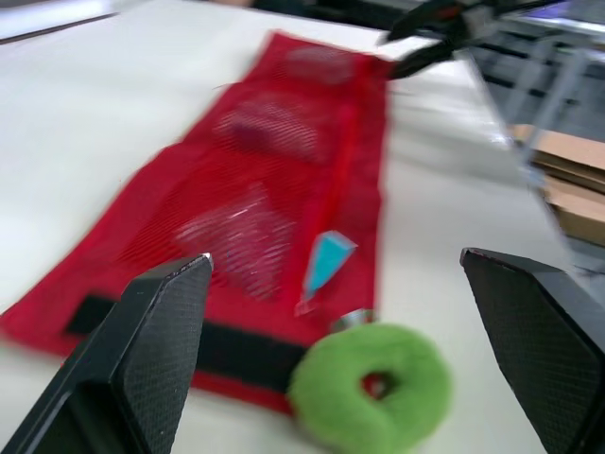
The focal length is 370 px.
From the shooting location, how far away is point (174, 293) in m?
0.076

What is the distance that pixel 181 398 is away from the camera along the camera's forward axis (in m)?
0.077

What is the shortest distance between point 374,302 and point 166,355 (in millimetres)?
155

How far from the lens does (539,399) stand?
70mm

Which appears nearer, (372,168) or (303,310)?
(303,310)

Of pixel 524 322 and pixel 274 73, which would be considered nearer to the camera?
pixel 524 322

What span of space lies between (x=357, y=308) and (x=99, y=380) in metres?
0.163

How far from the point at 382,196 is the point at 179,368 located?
0.784 ft

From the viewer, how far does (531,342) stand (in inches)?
2.83

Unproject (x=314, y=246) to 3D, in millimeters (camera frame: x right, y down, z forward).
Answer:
(5, 10, 238)

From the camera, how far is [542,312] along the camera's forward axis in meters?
0.069

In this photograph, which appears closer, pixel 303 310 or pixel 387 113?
pixel 303 310

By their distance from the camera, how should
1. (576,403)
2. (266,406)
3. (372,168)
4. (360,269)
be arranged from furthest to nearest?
(372,168) → (360,269) → (266,406) → (576,403)

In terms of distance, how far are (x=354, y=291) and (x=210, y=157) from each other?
156 mm

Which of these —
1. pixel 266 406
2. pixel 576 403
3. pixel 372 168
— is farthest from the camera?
pixel 372 168

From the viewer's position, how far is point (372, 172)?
31.6 cm

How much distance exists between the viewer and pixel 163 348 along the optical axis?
0.227 feet

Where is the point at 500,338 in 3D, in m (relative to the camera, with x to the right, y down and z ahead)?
(0.044, 0.024, 0.084)

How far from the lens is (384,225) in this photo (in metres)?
0.266

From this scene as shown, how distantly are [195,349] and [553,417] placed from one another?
0.075 m

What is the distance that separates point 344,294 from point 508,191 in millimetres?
208

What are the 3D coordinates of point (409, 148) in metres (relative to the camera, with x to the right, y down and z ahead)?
(0.100, -0.080, 0.359)

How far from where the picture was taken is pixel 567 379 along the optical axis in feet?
0.205
